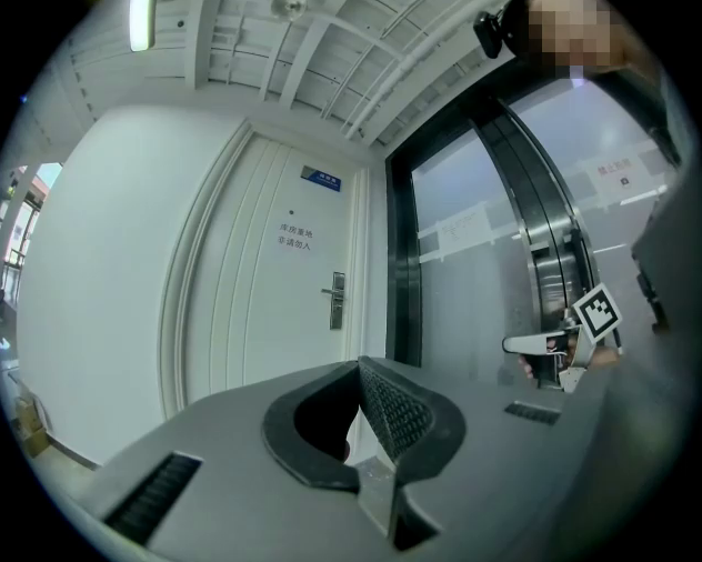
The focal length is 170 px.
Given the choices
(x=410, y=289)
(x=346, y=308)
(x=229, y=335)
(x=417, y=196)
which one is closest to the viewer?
(x=229, y=335)

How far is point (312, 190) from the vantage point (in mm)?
1021

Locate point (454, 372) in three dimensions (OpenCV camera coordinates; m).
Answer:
(0.567, 0.508, 0.759)

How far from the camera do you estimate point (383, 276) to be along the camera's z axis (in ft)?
3.83

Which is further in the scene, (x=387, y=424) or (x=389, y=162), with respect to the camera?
(x=389, y=162)

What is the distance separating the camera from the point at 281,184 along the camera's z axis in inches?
35.81

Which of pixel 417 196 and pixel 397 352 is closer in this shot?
pixel 397 352

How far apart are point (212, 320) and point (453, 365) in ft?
4.03

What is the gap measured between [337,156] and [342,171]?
14.5 centimetres

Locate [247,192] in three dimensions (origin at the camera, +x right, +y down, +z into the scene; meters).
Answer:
(-0.584, -0.493, 0.790)

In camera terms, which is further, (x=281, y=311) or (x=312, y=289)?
(x=312, y=289)

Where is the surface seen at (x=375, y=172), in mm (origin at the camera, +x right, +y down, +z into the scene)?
(228, -1016, 1389)

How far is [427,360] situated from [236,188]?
59.65 inches

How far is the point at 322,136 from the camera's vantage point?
1.13m

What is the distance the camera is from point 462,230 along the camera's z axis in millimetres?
873

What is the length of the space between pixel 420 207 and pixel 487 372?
1210 mm

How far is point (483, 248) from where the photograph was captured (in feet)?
2.46

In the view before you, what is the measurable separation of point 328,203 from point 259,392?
116.3 centimetres

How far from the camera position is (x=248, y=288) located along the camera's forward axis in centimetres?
72.9

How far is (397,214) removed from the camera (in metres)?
1.29

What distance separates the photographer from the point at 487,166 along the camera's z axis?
727 mm

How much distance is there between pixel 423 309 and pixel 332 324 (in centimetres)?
59.7

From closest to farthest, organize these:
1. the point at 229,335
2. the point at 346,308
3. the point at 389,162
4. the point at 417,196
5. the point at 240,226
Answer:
the point at 229,335 < the point at 240,226 < the point at 346,308 < the point at 417,196 < the point at 389,162
